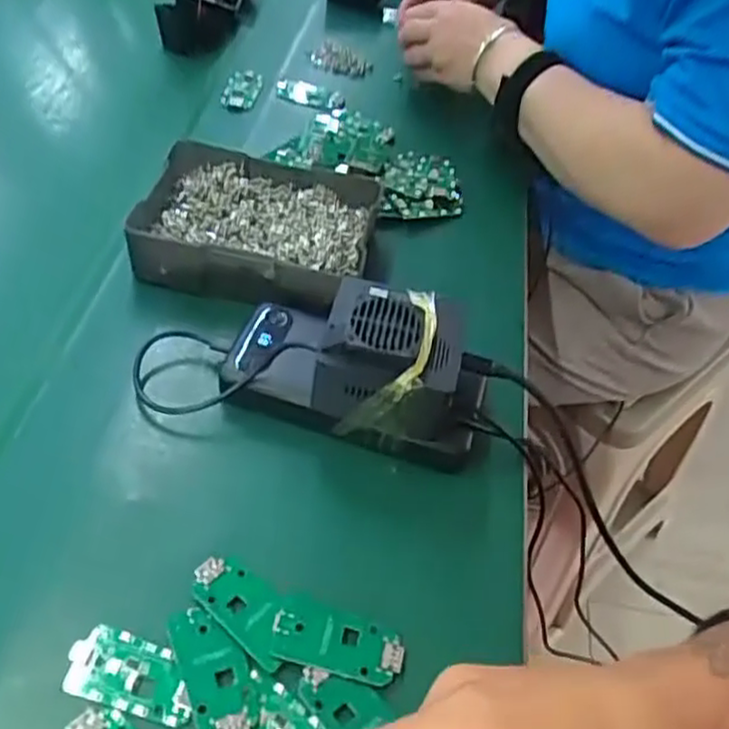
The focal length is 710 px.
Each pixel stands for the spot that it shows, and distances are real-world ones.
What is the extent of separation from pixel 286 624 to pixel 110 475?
170 mm

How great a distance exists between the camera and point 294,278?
0.47 m

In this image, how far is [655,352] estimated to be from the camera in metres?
0.72

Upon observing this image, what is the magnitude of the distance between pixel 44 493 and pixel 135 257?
0.16 metres

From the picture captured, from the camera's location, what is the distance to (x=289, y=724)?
12.74 inches

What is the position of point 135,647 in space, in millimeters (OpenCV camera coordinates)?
(-108, 134, 336)

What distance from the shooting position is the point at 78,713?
315mm

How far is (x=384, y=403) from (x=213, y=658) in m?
0.15

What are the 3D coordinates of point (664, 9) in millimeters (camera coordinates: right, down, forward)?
(215, -254, 511)

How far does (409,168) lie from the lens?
0.61m

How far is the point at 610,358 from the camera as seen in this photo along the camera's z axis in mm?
714

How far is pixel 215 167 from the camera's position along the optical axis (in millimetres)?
538

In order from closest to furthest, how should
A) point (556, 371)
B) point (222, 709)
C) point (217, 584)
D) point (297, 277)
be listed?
point (222, 709)
point (217, 584)
point (297, 277)
point (556, 371)

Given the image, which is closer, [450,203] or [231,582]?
[231,582]

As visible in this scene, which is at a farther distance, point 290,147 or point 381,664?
point 290,147

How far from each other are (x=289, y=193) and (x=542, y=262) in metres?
0.28

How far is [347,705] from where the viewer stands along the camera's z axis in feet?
1.08

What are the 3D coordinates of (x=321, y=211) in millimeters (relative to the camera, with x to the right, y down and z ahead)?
(-31, -113, 525)

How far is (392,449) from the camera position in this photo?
16.57 inches

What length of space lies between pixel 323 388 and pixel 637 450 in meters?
0.54

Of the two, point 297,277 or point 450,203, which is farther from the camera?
point 450,203

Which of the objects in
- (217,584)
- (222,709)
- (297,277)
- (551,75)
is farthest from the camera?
(551,75)

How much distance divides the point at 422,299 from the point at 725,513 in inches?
41.39
